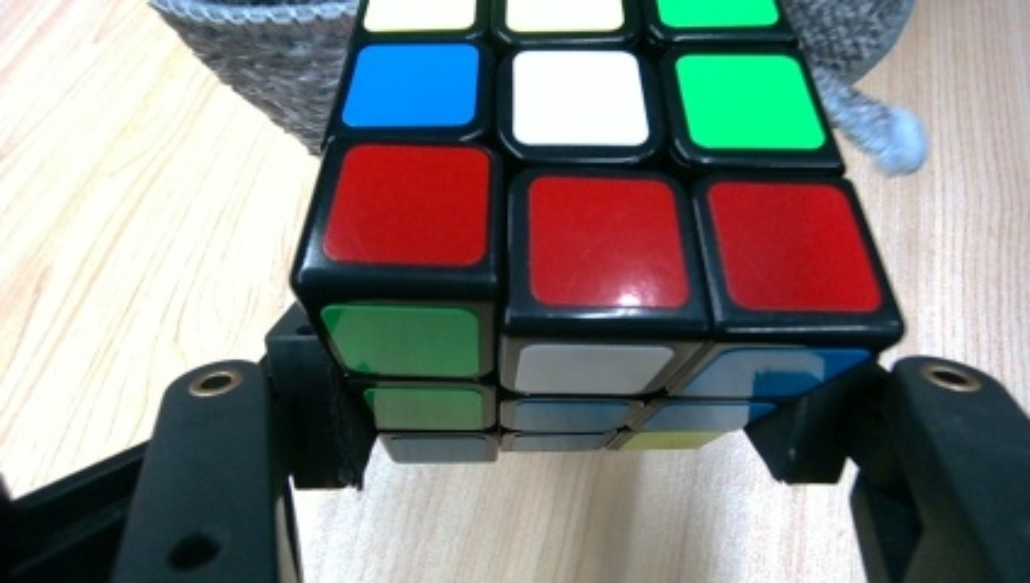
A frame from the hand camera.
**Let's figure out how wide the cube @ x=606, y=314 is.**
2.2 centimeters.

